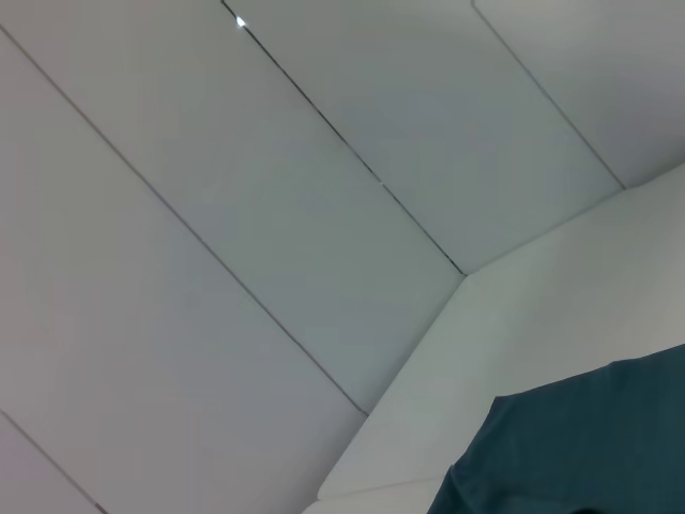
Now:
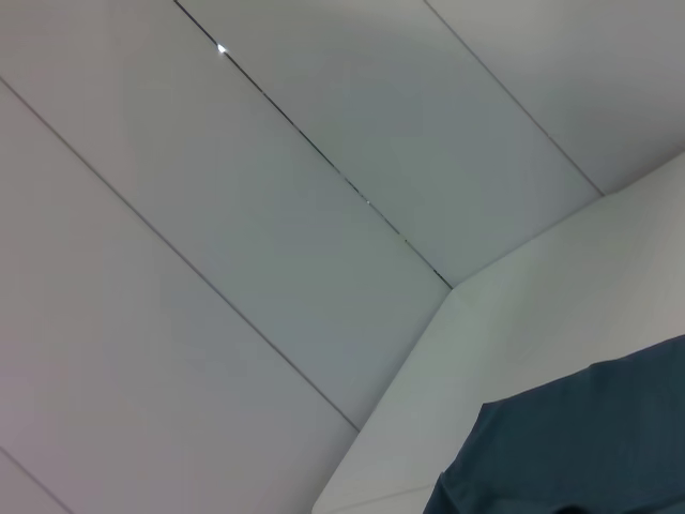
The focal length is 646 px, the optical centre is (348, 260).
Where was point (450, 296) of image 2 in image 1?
[463, 285]
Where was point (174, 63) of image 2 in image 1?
[194, 38]
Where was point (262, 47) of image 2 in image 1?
[283, 24]
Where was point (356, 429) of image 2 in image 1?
[365, 414]
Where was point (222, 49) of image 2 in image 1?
[241, 23]
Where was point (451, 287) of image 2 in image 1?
[464, 276]
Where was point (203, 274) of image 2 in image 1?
[216, 253]
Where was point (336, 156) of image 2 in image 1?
[354, 139]
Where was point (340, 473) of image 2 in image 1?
[347, 459]
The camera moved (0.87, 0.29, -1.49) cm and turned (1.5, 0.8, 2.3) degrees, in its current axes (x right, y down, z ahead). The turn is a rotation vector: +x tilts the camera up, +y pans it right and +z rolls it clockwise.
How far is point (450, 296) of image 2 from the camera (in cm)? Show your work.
Match in image 1: (463, 285)
Lens distortion: small
With the camera's turn undone = (463, 285) rotated by (-1.5, -0.8, -2.3) degrees = (455, 297)
Shift in x = 455 − 450 = 5 px, too small to triangulate
Depth ≈ 143.1 cm
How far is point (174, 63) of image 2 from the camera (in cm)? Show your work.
Match in image 1: (194, 38)
Lens distortion: small
With the camera's turn undone = (194, 38) rotated by (-1.5, -0.8, -2.3) degrees = (177, 62)
Shift in x = 177 − 174 = 3 px, too small to triangulate
Depth ≈ 129.8 cm
